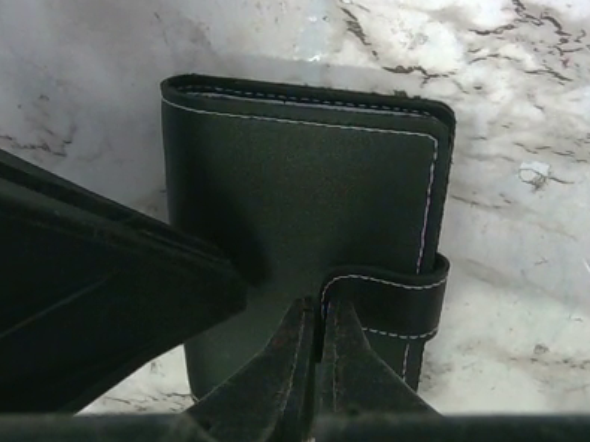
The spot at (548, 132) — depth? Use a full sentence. The distance between the lens and the spot at (548, 132) is 0.140m.
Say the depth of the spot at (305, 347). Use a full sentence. From the lens, the spot at (305, 347) is about 0.108m away.
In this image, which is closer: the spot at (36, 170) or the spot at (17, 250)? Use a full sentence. Looking at the spot at (36, 170) and the spot at (17, 250), what sits nearer the lens is the spot at (17, 250).
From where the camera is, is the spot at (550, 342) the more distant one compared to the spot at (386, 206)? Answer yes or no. yes
